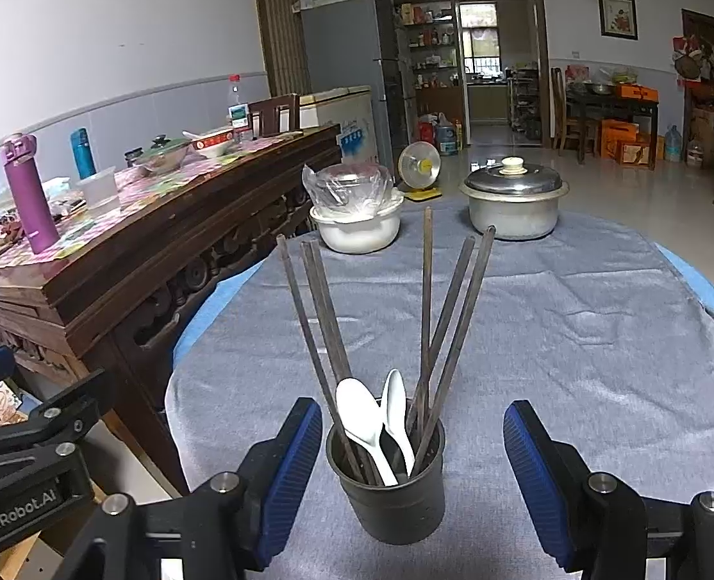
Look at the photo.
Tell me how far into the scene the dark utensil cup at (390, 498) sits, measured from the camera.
22.7 cm

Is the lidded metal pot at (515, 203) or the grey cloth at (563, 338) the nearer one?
The grey cloth

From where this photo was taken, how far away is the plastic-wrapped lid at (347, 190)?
69.3 cm

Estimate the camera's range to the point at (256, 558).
6.7 cm

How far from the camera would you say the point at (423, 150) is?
275.7 cm

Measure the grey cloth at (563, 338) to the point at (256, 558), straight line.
47.1 cm

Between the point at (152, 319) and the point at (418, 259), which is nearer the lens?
The point at (152, 319)

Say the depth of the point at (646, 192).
251.8 cm

